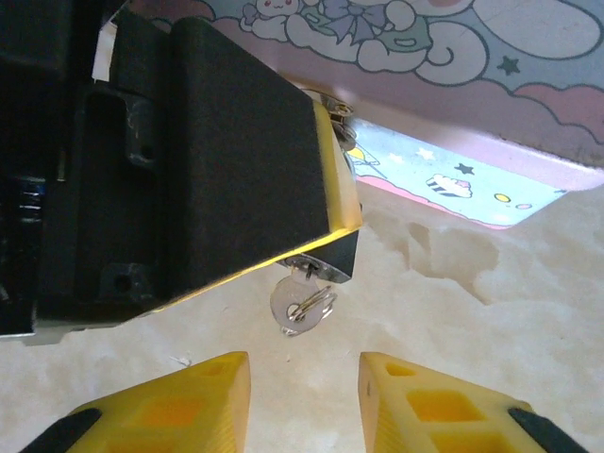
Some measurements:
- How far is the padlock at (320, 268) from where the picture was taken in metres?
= 0.116
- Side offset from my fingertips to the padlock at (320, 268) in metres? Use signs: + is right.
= 0.005
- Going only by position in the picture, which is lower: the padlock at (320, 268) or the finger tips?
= the finger tips
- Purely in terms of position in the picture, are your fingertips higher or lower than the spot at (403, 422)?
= higher
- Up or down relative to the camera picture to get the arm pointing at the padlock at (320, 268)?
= up
